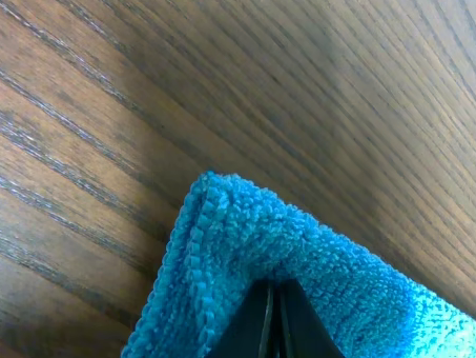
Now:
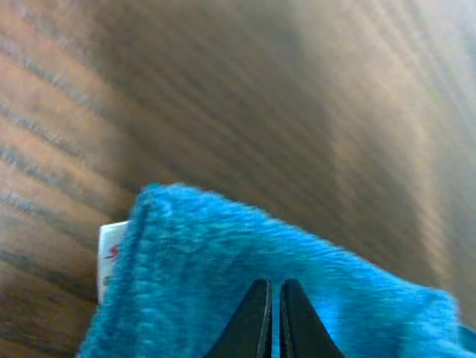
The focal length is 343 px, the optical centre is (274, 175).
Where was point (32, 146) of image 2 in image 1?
[112, 178]
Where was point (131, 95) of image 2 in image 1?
[209, 127]
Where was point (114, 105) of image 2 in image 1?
[192, 138]
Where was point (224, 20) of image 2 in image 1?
[299, 53]
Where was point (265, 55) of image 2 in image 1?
[337, 88]
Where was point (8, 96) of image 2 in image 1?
[95, 127]
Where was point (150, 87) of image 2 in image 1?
[227, 120]
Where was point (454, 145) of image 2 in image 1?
out of view
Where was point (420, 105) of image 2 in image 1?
out of view
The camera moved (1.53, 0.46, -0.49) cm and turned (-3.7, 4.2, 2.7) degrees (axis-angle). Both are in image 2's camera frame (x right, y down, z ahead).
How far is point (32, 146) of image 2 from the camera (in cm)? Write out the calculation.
Same point in image 1: (112, 178)
Lens distortion: small
With the camera's turn undone = (112, 178) rotated by (3.7, -4.2, -2.7) degrees = (80, 164)
Shift in x = 80 − 32 = 48 px
Pixels from centre = 80 − 274 = -194 px
Depth = (focal length × move right − pixels from centre × move ahead) ÷ shift = (343 × 1.53 − (-194) × (-0.49)) ÷ 48 = (524.79 − 95.06) ÷ 48 = 429.73 ÷ 48 = 9.0 cm
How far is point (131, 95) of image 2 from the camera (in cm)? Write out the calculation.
Same point in image 1: (209, 127)
Lens distortion: small
With the camera's turn undone = (209, 127) rotated by (3.7, -4.2, -2.7) degrees = (179, 107)
Shift in x = 179 − 131 = 48 px
Pixels from centre = 179 − 274 = -95 px
Depth = (focal length × move right − pixels from centre × move ahead) ÷ shift = (343 × 1.53 − (-95) × (-0.49)) ÷ 48 = (524.79 − 46.55) ÷ 48 = 478.24 ÷ 48 = 10.0 cm
